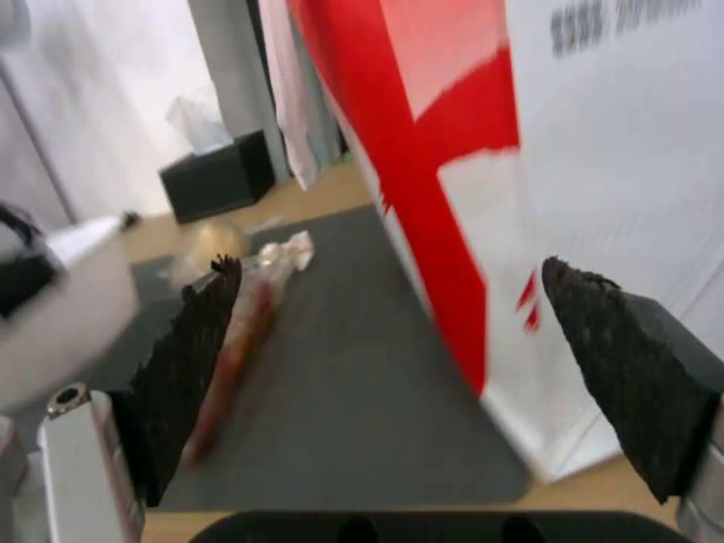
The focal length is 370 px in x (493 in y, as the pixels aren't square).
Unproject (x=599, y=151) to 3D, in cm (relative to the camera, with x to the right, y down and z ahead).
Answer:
(9.9, -3.8, 15.3)

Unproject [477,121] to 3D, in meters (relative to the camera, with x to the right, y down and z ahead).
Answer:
(0.049, -0.049, 0.158)

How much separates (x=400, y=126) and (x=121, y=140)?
99.3cm

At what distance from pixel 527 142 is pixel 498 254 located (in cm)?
3.9

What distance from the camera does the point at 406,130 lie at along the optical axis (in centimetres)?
18.1

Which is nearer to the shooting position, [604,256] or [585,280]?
[585,280]

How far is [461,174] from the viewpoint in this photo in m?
0.17

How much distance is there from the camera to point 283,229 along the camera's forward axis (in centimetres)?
61.4

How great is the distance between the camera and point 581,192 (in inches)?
6.18

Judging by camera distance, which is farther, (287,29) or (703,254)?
(287,29)

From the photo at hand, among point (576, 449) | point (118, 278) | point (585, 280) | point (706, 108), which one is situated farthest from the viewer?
point (118, 278)

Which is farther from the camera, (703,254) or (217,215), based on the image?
(217,215)

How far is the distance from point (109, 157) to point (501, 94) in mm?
1081

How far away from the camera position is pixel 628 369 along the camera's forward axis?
8.9cm

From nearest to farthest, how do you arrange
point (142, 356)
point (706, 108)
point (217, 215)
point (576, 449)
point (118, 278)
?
1. point (142, 356)
2. point (706, 108)
3. point (576, 449)
4. point (118, 278)
5. point (217, 215)

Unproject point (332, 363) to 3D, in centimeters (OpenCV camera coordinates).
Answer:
(-2.8, 6.2, 33.1)

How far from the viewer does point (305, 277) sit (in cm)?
46.5

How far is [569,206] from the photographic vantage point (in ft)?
0.52

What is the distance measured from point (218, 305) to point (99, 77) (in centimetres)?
102.3

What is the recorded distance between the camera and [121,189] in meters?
0.97

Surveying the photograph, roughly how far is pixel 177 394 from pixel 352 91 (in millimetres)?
150

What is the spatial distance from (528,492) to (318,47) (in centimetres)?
22.1

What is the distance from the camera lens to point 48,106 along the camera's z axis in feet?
3.04
